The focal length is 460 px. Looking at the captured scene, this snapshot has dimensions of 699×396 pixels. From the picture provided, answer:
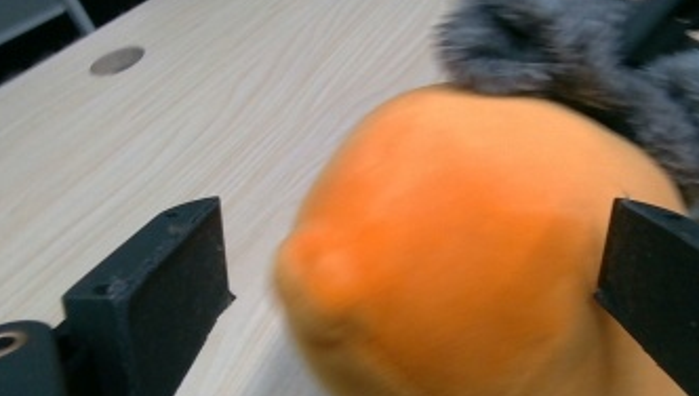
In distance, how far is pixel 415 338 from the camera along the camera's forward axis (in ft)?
0.333

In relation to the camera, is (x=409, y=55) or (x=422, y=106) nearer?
(x=422, y=106)

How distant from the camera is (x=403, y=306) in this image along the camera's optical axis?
0.102 metres

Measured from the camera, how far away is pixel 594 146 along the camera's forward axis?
0.115m

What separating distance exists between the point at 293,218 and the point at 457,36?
13.8cm

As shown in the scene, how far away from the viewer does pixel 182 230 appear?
3.25 inches

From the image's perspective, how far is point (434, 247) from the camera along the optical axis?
10.7cm

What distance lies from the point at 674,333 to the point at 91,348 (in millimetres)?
88

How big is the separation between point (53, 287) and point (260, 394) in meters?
0.137

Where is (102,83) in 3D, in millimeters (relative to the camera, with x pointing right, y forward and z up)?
(-211, 398, 98)

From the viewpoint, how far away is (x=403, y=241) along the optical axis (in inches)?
4.28

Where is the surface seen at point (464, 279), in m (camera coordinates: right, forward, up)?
(0.027, 0.104, -0.019)

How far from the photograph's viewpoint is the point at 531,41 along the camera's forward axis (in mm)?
145

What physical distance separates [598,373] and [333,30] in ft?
1.158

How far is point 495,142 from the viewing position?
0.124 meters

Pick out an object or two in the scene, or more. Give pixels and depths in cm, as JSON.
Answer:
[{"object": "orange toy", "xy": [453, 253], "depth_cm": 10.7}]

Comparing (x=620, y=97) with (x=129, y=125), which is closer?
(x=620, y=97)

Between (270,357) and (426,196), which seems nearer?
(426,196)
